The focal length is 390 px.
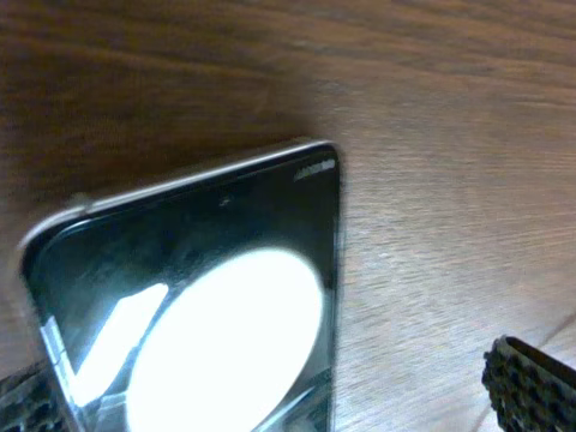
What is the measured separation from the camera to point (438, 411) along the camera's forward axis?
0.627 feet

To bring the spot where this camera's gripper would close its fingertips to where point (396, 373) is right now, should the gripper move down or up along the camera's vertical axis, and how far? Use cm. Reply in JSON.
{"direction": "down", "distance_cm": 3.2}

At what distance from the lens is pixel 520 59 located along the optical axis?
0.395 ft

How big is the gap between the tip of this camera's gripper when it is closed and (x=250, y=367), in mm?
17

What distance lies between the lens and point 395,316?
0.144 metres

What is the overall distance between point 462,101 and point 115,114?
0.319ft

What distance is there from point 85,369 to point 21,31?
0.062m

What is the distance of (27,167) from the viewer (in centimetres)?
7.7

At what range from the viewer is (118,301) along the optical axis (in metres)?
0.076

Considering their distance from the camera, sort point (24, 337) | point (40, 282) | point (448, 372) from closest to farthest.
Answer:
point (40, 282) < point (24, 337) < point (448, 372)

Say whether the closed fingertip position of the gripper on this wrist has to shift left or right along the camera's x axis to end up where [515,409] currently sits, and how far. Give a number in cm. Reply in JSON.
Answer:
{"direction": "right", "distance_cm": 4.6}

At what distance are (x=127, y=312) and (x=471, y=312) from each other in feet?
0.479

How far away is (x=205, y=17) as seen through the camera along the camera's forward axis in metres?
0.079

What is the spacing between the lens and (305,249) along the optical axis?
97 millimetres

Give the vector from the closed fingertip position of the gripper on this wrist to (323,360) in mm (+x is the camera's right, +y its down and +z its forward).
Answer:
(5, 10, 21)

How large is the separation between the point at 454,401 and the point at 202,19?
20.5 cm

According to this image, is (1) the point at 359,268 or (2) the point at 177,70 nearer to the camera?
(2) the point at 177,70

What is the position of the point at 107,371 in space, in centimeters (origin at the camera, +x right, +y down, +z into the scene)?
(-3.6, 3.1, 8.0)

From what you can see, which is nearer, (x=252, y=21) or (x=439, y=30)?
(x=252, y=21)

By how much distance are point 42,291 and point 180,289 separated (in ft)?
0.078

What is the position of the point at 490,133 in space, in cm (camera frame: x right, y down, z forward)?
(6.9, -2.8, 12.8)

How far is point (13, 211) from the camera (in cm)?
7.9

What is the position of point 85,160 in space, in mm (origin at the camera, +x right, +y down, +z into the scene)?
(-40, -11, 81)

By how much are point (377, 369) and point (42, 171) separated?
0.431 feet

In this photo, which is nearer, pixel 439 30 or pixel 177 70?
pixel 177 70

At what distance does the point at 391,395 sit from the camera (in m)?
0.165

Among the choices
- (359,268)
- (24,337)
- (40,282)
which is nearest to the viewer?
(40,282)
